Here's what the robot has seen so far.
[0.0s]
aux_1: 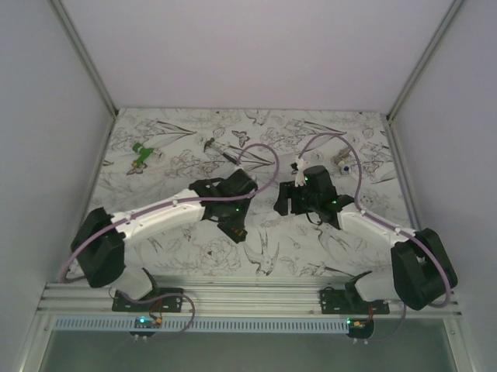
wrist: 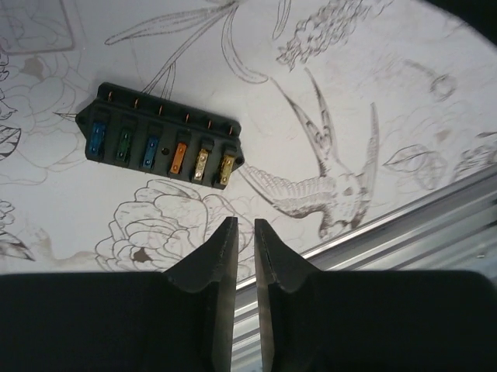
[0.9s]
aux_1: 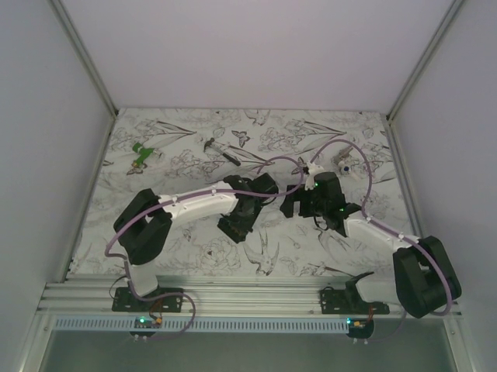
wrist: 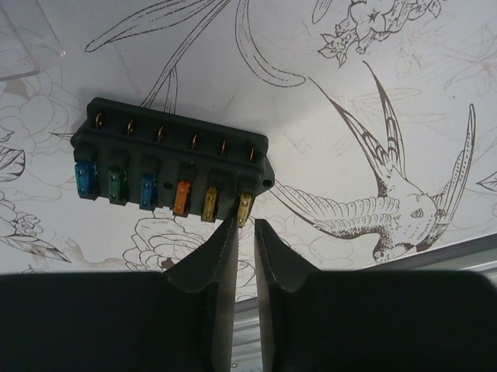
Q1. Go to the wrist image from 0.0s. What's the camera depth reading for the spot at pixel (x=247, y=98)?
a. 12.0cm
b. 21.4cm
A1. b

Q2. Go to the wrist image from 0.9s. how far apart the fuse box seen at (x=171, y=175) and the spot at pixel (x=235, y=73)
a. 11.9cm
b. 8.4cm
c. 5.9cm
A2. c

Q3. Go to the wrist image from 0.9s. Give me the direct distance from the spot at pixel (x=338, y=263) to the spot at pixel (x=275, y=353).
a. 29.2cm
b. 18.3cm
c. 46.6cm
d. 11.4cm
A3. b

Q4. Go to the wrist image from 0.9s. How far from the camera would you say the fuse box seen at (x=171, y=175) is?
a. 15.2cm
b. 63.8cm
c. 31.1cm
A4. a

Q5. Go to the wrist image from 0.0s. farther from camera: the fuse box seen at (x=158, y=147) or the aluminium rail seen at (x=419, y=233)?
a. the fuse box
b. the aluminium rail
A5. b

